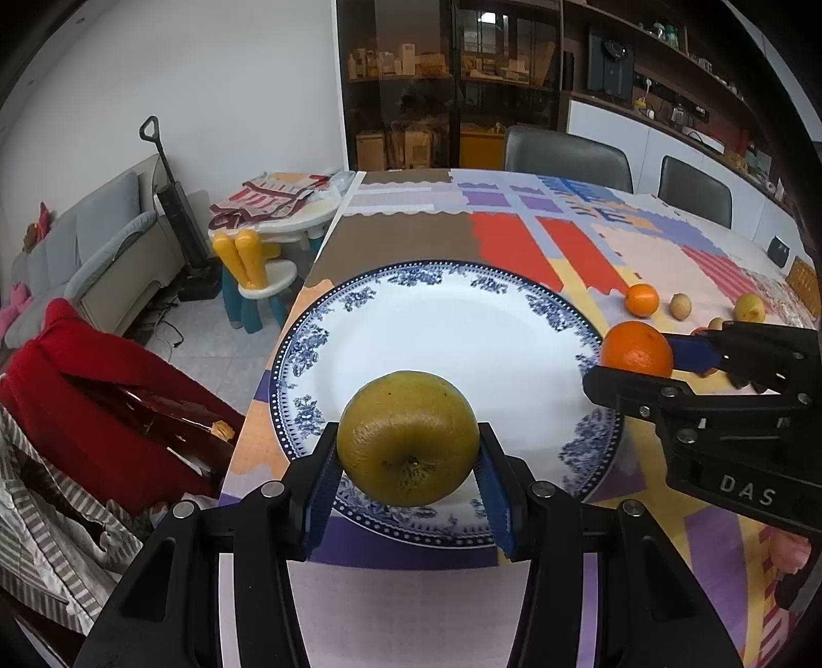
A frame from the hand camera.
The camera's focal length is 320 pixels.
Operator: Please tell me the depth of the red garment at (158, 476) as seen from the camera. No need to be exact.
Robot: Looks like 25 centimeters.
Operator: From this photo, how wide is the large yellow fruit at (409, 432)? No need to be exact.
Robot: Probably around 4 centimeters.
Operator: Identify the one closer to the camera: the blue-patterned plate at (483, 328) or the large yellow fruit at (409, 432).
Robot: Looks like the large yellow fruit.
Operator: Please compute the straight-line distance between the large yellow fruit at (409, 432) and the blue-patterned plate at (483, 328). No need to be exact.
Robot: Roughly 14 centimeters in a straight line.
